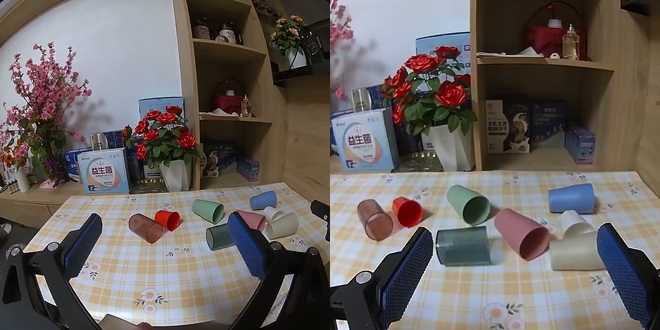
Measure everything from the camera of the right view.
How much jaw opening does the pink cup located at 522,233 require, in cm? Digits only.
6.3

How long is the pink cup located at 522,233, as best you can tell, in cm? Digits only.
12.3

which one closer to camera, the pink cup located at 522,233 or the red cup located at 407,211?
pink cup

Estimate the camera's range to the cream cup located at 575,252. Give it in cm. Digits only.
35.8

